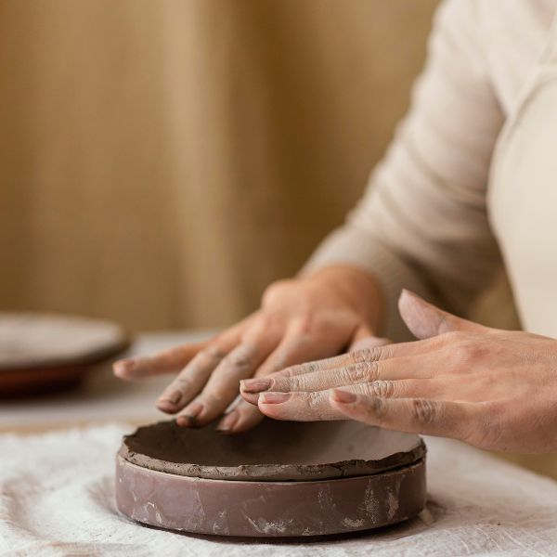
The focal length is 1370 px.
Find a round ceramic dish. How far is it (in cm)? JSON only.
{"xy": [272, 478], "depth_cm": 71.9}
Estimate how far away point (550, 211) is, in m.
0.962
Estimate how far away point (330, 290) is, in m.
1.057
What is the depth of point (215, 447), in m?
0.850
